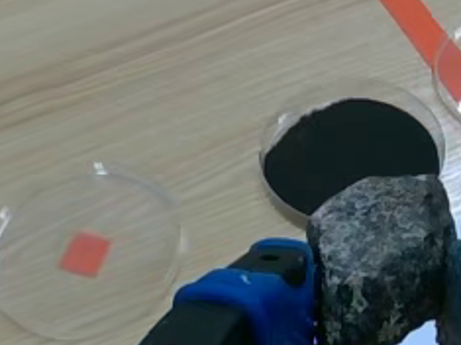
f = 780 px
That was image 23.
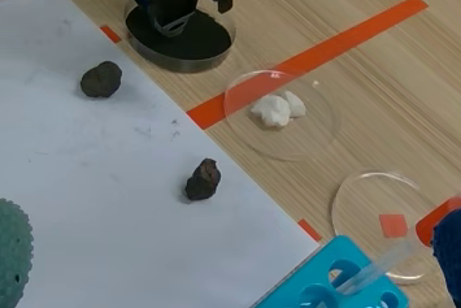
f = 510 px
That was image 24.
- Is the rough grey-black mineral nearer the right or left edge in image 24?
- Left.
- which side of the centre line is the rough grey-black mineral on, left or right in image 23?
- Right.
